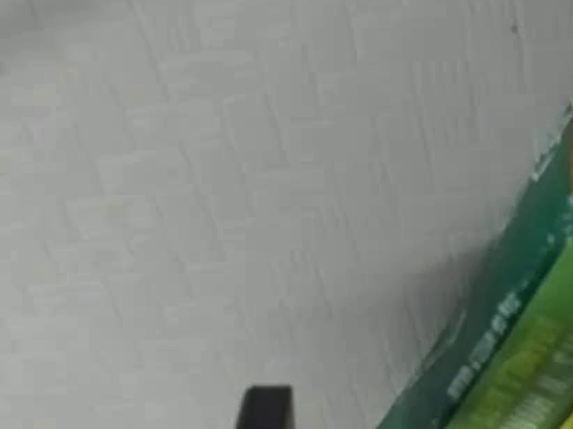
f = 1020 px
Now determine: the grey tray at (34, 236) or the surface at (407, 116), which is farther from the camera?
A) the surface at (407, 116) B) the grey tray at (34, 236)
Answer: B)
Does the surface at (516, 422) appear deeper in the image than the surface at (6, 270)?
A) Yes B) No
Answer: B)
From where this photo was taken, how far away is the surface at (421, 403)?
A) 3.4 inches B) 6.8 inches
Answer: B)
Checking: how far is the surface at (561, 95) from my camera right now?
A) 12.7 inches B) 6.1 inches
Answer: B)
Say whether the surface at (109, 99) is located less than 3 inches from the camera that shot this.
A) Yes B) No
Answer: B)
